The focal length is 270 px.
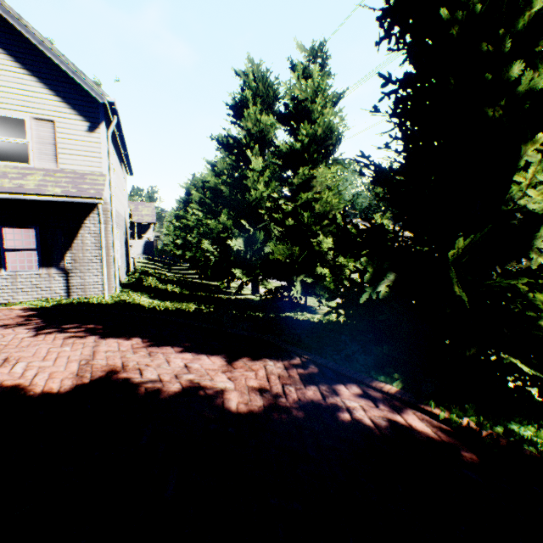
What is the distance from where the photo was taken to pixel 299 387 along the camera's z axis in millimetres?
3590

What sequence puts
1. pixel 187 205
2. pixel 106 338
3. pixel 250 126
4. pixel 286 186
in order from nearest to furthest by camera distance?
pixel 106 338 < pixel 286 186 < pixel 250 126 < pixel 187 205

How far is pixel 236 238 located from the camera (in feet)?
43.4

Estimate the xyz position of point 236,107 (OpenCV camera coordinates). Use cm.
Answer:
(-178, -830, 1373)

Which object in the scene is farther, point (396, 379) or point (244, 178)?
point (244, 178)

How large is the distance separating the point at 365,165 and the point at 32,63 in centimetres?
1101

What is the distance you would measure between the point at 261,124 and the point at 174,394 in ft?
42.5

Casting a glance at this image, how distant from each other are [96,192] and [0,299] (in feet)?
15.5

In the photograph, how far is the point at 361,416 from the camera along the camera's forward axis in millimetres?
3109

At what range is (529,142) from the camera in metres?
3.21

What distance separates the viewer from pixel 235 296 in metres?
13.0

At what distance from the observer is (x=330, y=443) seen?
2.69 meters

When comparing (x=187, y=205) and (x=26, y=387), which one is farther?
(x=187, y=205)

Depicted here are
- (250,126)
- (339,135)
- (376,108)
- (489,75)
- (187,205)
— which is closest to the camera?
(489,75)

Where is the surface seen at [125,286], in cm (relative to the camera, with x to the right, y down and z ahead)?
(-637, 65, 1181)

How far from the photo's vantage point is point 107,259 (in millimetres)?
10055

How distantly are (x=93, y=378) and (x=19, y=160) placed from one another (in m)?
18.9

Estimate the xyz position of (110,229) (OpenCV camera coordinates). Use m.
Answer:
(-6.01, -1.57, 10.16)

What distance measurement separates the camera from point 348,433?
284cm

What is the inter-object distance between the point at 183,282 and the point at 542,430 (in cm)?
1839

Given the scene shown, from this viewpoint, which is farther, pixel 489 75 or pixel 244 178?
pixel 244 178

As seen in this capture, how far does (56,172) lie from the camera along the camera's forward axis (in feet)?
29.7

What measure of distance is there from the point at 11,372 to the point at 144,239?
5539 centimetres
